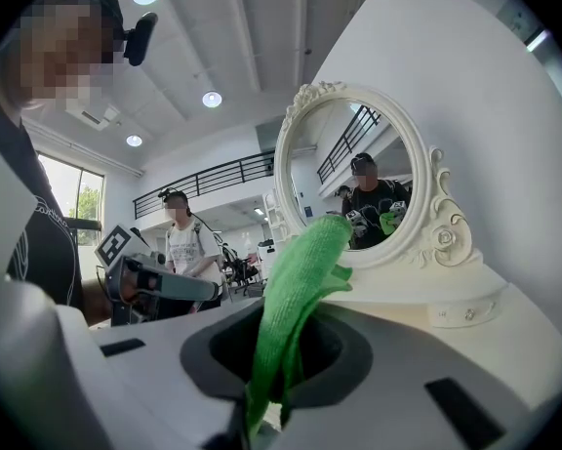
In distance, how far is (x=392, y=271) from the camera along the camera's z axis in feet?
1.204

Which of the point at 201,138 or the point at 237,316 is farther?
the point at 201,138

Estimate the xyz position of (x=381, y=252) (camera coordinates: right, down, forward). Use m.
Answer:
(0.295, 0.079, 0.377)

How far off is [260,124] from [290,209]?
15.815 feet

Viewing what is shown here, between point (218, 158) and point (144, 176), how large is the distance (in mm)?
3002

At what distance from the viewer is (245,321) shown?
0.234 feet

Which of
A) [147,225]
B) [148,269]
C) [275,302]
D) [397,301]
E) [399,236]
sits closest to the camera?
[275,302]

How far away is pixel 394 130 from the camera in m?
0.339

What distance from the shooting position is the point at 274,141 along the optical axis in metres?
4.257

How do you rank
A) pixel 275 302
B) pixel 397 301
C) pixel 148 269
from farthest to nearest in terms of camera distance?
pixel 397 301
pixel 148 269
pixel 275 302

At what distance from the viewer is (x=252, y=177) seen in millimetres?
4131

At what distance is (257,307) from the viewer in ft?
0.270

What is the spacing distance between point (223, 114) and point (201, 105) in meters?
0.780

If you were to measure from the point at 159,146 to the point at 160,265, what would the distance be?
6.215 metres

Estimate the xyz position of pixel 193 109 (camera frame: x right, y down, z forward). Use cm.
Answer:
(-274.9, -366.4, 352.2)

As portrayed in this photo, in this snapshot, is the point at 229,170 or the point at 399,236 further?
the point at 229,170

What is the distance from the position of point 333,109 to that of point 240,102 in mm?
5083

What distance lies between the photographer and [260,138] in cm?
420.8

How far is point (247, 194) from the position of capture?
4.062m

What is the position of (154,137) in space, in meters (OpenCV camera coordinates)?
(-4.506, -3.162, 3.785)

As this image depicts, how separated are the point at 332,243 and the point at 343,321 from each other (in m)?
0.043

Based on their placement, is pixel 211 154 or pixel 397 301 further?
pixel 211 154

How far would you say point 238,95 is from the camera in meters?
3.708
